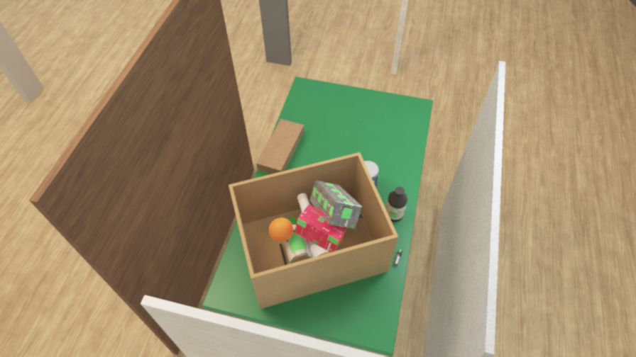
Q: How far would I have to move to get from the bottle seen at <397, 204> to the box seen at <280, 147> in a straight line, in cm? Number only.
A: 47
Q: If I drew a straight line from point <402, 214> to point <327, 282>, how long would it be, in cm? Number only.
A: 34
Q: Estimate the camera's range to the box seen at <280, 147>. Report lengths in cm. Number only.
A: 167
Q: Measure how far point <537, 219> and point <77, 346> are from each other. Report lengths in cm. Number only.
A: 225
Q: Judge whether the bottle seen at <397, 204> lies more than 220 cm away from the camera. (Y/N)
A: N
Q: Find the depth of point <275, 157>. Report lengths in cm. Number only.
A: 164
Q: Point <369, 265> is it farther from camera than point <537, 219>? (Y/N)
A: N
